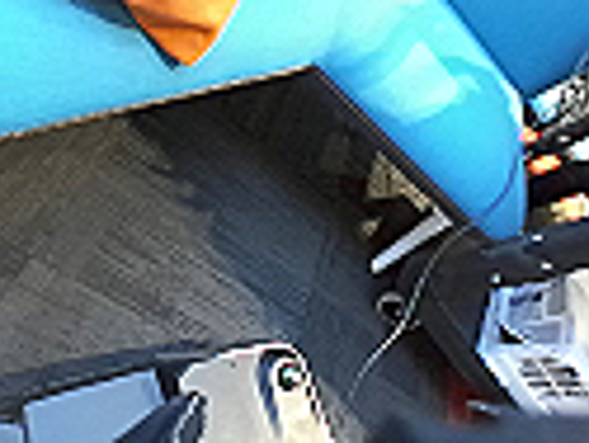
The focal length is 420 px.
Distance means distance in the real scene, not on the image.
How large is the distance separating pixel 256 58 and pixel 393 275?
2.898ft

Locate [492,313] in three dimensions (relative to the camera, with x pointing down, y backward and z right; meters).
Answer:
(0.236, -1.126, 0.503)

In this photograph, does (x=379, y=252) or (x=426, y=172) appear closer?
(x=426, y=172)

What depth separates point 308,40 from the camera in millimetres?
685

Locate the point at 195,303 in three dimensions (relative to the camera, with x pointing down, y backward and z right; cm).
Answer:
(17.8, -89.4, -21.4)

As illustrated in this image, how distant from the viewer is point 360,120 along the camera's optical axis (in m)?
0.85

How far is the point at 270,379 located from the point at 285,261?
0.45 metres

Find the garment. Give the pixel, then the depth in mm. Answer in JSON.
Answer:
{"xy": [181, 25], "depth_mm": 454}

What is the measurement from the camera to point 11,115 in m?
0.40

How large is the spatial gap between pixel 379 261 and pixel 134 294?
0.72 m

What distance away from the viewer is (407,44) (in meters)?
0.83

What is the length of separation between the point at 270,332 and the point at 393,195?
28.36 inches

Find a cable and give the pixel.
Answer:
(402, 327)

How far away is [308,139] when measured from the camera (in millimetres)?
1305

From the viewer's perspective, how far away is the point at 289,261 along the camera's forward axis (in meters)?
1.10

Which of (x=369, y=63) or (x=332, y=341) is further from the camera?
(x=332, y=341)

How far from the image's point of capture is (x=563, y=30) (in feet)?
3.43

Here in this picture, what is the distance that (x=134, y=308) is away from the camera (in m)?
0.81
